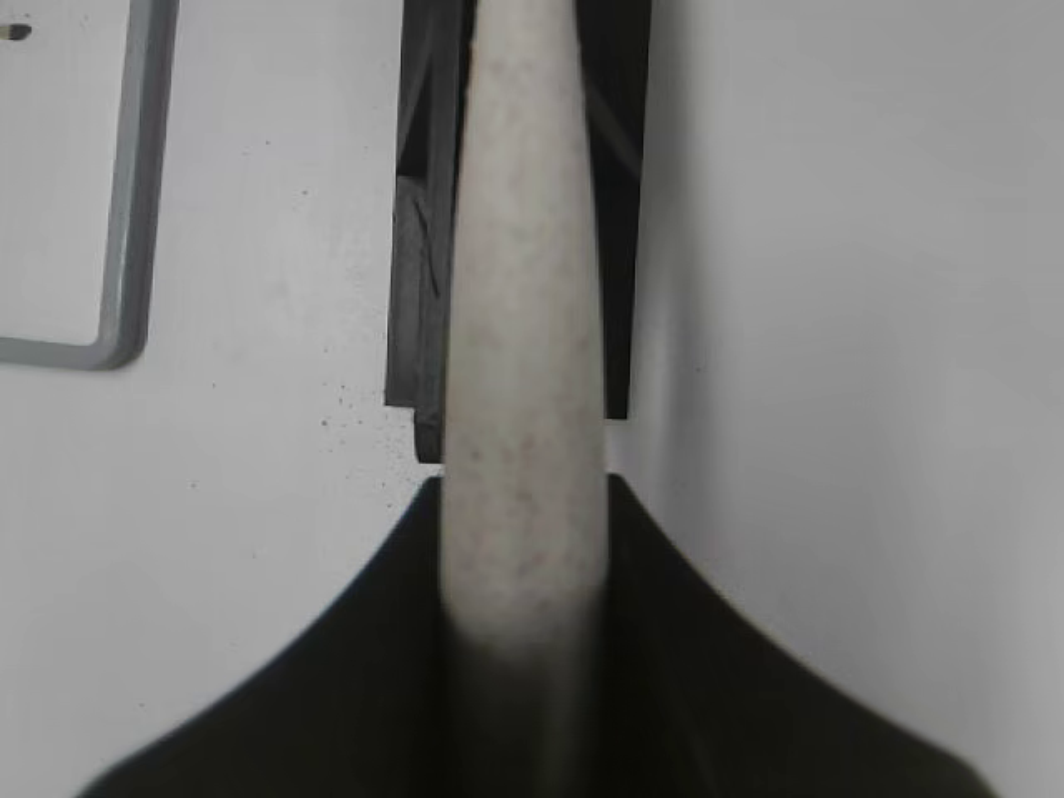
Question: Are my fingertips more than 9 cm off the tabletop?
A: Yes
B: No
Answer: A

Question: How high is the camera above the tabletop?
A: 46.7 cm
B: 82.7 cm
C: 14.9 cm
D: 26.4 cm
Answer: D

